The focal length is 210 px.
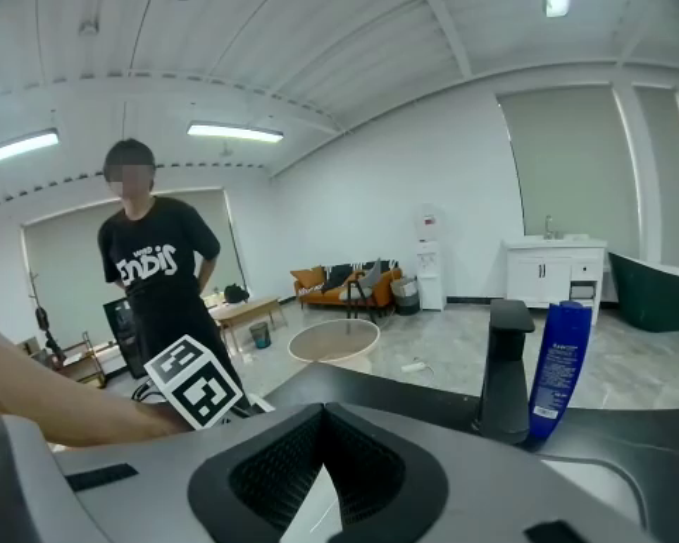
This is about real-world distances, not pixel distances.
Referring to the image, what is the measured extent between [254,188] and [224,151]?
1353 millimetres

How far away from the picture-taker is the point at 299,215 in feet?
12.253

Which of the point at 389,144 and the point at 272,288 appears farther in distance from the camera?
the point at 272,288

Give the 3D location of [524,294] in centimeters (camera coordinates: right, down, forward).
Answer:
(175.8, 16.9, 165.3)

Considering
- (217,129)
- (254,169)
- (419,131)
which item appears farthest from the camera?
(254,169)

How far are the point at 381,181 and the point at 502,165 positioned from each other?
1476 mm

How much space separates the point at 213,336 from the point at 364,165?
286.1cm

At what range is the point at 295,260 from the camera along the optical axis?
4.034m

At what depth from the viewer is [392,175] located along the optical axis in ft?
8.776

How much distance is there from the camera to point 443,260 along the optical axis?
251.6 centimetres

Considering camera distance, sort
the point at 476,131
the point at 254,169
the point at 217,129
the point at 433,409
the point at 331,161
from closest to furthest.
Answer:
the point at 433,409
the point at 217,129
the point at 476,131
the point at 331,161
the point at 254,169

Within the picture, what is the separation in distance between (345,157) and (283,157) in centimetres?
119.8

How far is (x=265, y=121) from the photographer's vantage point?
236.0 centimetres

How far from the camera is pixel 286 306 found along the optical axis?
3674 mm

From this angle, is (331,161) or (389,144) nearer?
(389,144)

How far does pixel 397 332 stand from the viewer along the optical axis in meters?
2.090

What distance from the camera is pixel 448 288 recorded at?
2531mm

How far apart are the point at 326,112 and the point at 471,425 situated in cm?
323.3

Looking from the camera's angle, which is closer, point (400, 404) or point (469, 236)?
point (400, 404)

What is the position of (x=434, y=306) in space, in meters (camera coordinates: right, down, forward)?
(1.149, 0.408, 2.419)

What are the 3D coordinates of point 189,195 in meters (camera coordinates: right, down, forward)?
(-2.326, -1.250, 2.856)

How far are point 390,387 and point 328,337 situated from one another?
4.009 feet

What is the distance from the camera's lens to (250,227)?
3552 mm
